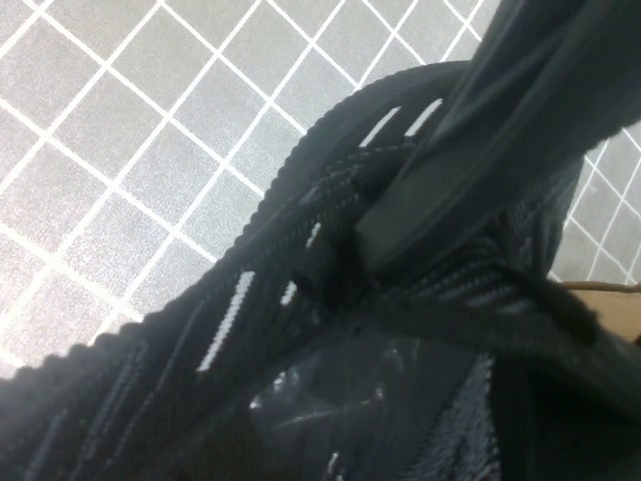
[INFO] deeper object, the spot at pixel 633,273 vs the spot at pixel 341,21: The spot at pixel 633,273
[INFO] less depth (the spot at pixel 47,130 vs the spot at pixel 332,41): The spot at pixel 47,130
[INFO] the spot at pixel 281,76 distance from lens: 14.2 inches
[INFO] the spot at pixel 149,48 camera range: 12.8 inches
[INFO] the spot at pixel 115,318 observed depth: 12.2 inches
